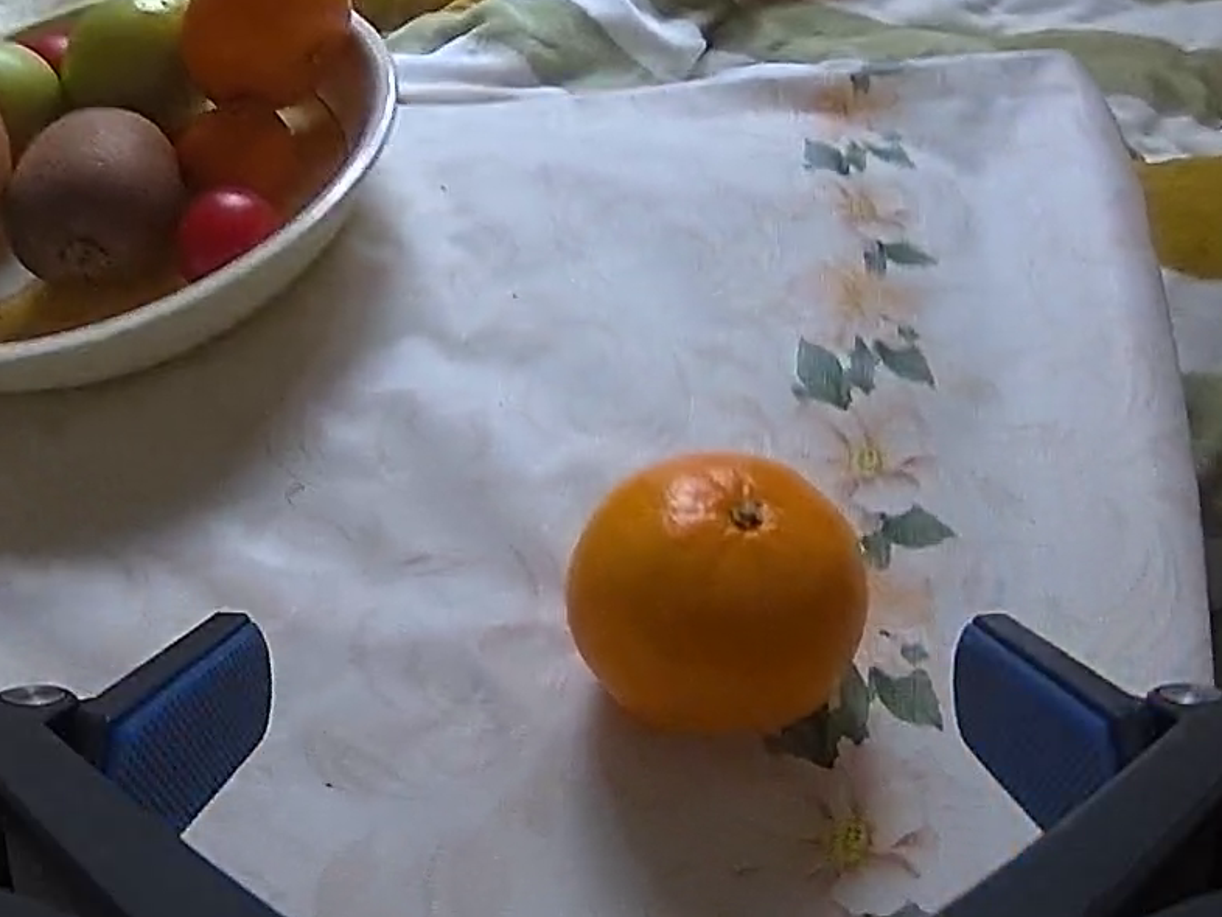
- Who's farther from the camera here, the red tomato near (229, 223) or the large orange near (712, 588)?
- the red tomato
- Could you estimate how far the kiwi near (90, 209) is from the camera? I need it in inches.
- approx. 11.5 inches
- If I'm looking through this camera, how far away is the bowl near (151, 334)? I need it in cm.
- approx. 27.1 centimeters
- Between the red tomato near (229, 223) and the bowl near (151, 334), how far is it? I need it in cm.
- approx. 4.2 centimeters
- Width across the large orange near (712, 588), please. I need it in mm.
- approx. 56 millimeters
